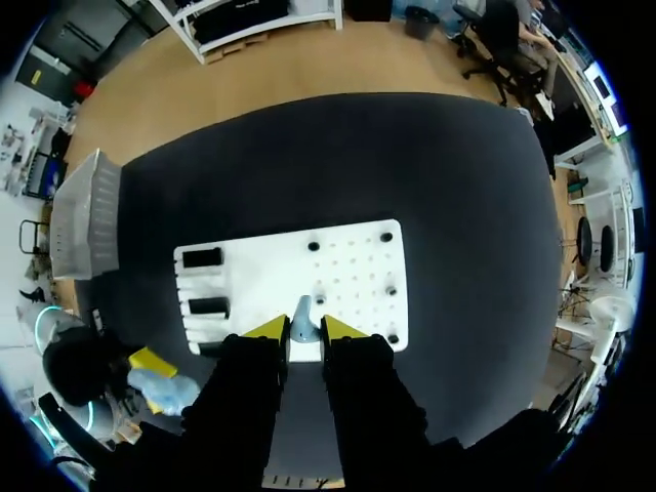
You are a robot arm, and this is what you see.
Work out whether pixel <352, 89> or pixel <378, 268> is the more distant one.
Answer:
pixel <352, 89>
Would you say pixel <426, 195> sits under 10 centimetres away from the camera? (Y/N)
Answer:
N
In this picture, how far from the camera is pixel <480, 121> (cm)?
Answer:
22.9 centimetres
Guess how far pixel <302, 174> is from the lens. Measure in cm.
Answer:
25.3 centimetres
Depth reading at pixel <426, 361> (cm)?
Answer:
22.3 centimetres
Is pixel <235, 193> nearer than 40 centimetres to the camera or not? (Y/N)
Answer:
Y
